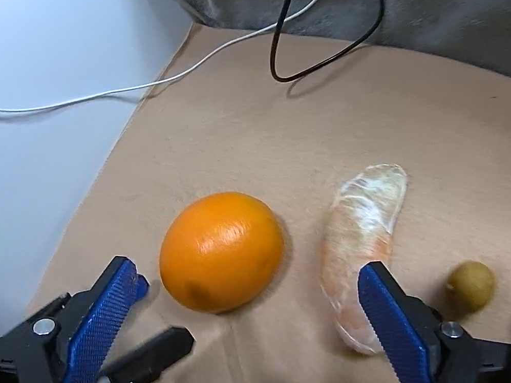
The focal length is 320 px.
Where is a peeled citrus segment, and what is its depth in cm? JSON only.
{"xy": [365, 207], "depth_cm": 15.8}
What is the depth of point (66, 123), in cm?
28.1
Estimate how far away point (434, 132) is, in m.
0.17
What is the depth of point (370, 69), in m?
0.22
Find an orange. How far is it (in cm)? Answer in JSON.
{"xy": [220, 253], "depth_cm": 15.2}
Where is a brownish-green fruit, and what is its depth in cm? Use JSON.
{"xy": [471, 283], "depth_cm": 10.9}
